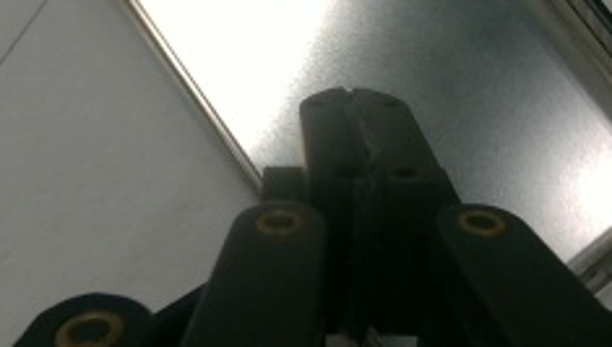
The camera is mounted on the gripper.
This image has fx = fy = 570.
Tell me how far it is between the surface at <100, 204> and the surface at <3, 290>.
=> about 2.3 centimeters
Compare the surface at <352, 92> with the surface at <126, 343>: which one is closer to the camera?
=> the surface at <126, 343>
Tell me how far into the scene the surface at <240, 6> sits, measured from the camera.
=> about 12.0 centimeters
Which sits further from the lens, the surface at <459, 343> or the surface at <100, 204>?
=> the surface at <100, 204>
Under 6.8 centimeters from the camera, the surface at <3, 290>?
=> no
